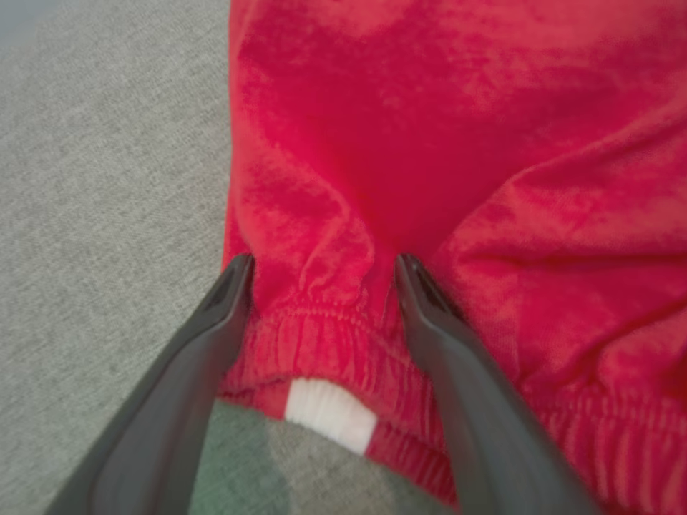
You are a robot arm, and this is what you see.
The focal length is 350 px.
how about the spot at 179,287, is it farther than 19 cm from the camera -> no
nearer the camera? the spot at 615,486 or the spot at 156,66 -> spot at 615,486
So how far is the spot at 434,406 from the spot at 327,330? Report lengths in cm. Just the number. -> 3.0
